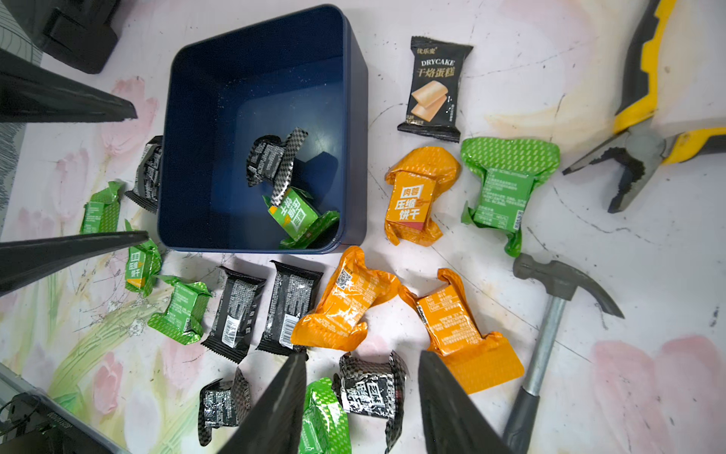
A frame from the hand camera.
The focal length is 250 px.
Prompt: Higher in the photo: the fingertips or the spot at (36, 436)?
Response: In the photo, the fingertips appear higher than the spot at (36, 436).

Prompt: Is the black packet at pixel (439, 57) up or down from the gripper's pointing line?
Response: In the end effector's frame, pointing straight at the black packet at pixel (439, 57) requires the gripper to move up.

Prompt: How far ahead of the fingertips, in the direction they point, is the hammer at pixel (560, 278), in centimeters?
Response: I'd say 8.0 cm.

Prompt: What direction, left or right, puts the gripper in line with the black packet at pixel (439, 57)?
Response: Right, as far as I can tell.

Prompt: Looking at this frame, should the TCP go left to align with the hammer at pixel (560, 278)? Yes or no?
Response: no

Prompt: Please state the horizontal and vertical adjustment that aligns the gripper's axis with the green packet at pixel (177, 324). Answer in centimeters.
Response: To center the green packet at pixel (177, 324) on the tool axis, the gripper moves 19.3 cm left and 12.1 cm down.

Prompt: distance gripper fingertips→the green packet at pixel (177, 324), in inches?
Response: It measures 10.4 in.

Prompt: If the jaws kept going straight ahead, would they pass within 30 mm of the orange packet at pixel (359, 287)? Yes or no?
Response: no

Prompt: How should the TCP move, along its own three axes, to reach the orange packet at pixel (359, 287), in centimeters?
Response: Shift 0.1 cm left, 4.7 cm down and 9.9 cm forward.

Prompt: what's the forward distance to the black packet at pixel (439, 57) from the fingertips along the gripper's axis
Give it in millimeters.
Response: Estimated 191 mm.

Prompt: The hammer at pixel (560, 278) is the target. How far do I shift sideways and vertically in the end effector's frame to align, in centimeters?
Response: To line the gripper up with the hammer at pixel (560, 278) in its own frame, it should move 13.8 cm right and 2.2 cm down.

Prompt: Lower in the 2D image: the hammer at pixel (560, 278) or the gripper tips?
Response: The gripper tips are lower in the 2D image.

